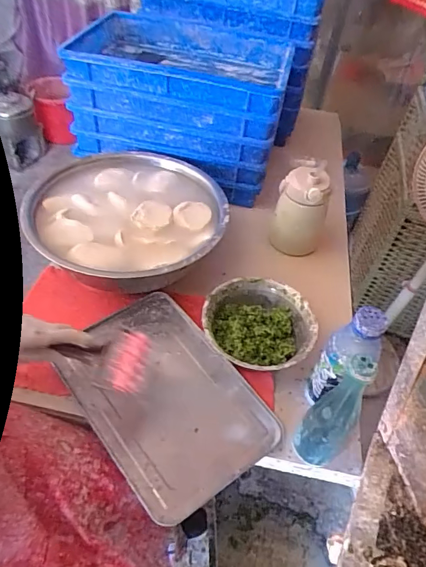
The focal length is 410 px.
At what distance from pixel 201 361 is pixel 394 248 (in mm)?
1000

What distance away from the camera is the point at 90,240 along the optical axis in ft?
2.437

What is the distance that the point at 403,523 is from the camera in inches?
18.27

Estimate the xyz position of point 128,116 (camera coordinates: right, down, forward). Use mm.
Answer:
(-189, -374, 911)

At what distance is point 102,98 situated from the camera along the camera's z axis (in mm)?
895

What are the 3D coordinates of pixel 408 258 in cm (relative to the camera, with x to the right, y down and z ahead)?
(67.2, -8.6, 140.2)

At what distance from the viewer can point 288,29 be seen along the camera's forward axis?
1.006m

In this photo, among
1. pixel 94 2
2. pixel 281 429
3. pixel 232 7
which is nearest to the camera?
pixel 281 429

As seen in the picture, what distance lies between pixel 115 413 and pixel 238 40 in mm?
921

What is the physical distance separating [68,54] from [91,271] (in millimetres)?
499

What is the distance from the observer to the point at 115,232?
76.4cm

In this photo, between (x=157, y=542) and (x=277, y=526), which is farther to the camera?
(x=277, y=526)

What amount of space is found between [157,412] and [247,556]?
360 mm

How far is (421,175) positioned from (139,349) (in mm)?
753

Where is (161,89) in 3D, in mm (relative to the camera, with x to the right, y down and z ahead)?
(-108, -406, 853)

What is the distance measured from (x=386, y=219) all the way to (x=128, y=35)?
1.123m

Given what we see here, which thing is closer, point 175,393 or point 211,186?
point 175,393

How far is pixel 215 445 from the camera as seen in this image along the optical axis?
595 millimetres

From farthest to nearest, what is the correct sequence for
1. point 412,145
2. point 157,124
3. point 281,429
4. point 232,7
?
point 412,145
point 232,7
point 157,124
point 281,429

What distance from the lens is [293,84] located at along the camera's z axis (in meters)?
1.074

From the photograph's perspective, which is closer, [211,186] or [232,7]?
[211,186]

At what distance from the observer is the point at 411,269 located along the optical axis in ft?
4.625

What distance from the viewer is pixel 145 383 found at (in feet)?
2.146
